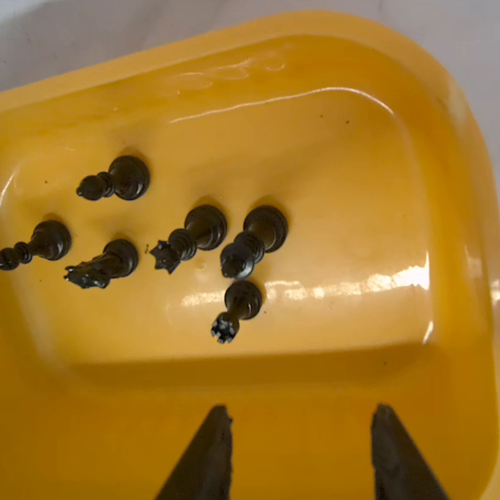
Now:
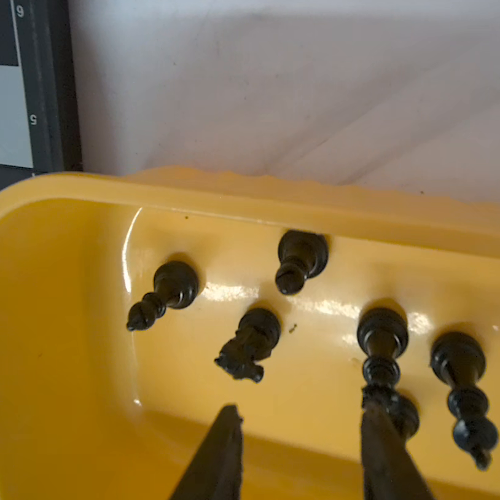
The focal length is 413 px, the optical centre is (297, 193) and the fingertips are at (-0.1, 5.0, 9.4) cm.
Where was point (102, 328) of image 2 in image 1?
[9, 297]
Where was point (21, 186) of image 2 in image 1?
out of view
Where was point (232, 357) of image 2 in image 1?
[76, 271]
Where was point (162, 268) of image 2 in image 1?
[36, 228]
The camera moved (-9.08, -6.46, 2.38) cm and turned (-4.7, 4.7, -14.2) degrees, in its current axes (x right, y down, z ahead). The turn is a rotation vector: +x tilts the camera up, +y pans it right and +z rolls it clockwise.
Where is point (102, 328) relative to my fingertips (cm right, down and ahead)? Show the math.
In image 1: (9, 297)
Lens distortion: small
Without the rotation = (9, 297) rotated by (4.7, -4.7, 14.2) degrees = (-55, 186)
Shift in x = -55 - 102 = -157 px
Pixels from centre = -55 - 297 = -352 px
Depth = (focal length × move right - pixels from centre × move ahead) / shift = (413 × (-9.08) - (-352) × 2.38) / (-157) = (-3750.04 - (-837.76)) / (-157) = -2912.28 / (-157) = 18.5 cm
Right of the camera ≈ -8.7 cm
Down from the camera ≈ 5.7 cm
Offset = (right, down, depth) - fingertips = (-8.7, 5.7, 18.5) - (-0.1, 5.0, 9.4) = (-8.6, 0.7, 9.1) cm
Would the fingertips close on that exact spot? no
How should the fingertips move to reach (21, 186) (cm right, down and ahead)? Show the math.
In image 1: out of view, so can't triangulate
Depth by eye ≈ 10.8 cm
Right of the camera = (x - centre x) × depth / focal length = (21 - 297) × 10.8 / 413 = -7.2 cm
Down from the camera = (y - centre y) × depth / focal length = (186 - 193) × 10.8 / 413 = -0.2 cm
Offset = (right, down, depth) - fingertips = (-7.2, -0.2, 10.8) - (-0.1, 5.0, 9.4) = (-7.1, -5.2, 1.4) cm
Would the fingertips close on that exact spot? no
